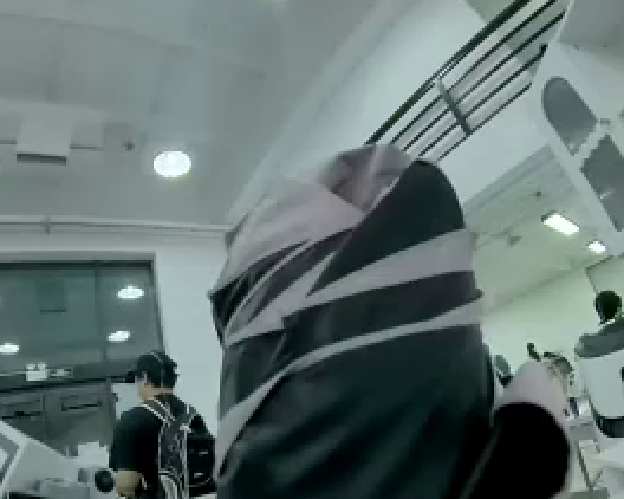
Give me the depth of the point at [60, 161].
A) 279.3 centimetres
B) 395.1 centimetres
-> B)
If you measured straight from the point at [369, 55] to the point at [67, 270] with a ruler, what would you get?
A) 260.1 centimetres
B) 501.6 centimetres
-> B)
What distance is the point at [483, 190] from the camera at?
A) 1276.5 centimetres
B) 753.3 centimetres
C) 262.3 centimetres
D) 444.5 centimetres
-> C)
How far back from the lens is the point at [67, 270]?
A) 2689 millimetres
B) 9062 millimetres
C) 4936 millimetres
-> C)
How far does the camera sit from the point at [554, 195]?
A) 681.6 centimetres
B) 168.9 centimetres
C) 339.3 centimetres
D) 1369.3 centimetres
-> C)
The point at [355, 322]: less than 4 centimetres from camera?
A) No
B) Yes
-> A)
